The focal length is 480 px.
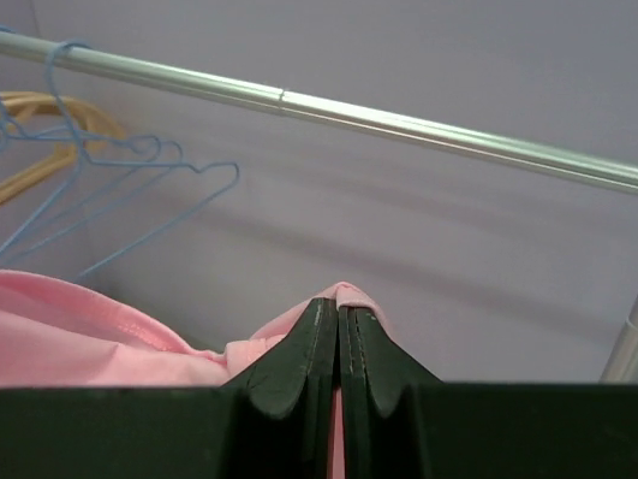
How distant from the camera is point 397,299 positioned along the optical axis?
2.017 feet

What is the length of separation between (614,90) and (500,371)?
35.6cm

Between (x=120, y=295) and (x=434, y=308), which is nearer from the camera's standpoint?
(x=434, y=308)

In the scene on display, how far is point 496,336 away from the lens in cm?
56.8

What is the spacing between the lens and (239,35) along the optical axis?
53.0cm

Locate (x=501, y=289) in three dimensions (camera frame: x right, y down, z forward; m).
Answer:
(0.211, 0.058, 0.537)

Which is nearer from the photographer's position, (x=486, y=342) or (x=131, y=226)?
(x=486, y=342)

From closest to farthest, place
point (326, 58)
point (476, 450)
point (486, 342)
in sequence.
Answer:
point (476, 450), point (326, 58), point (486, 342)

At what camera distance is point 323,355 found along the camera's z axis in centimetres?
9.4

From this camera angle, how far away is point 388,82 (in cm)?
47.4

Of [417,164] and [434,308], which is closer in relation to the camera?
[417,164]

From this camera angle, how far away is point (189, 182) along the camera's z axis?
0.698m

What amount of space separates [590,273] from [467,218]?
13.8cm

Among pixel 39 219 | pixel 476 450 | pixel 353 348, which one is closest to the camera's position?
pixel 476 450

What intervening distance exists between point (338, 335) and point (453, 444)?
0.251 feet

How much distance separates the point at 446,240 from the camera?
0.544 meters

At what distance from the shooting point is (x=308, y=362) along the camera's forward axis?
0.089m

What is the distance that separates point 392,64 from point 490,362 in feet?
1.249

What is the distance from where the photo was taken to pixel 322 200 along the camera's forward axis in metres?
0.602

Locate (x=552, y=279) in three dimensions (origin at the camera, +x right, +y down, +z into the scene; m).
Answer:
(0.254, 0.044, 0.503)

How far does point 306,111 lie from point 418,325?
0.385 m

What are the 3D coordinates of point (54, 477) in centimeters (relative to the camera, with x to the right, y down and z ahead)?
(-1.7, 1.5, 3.0)

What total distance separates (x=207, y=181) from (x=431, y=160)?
1.083ft
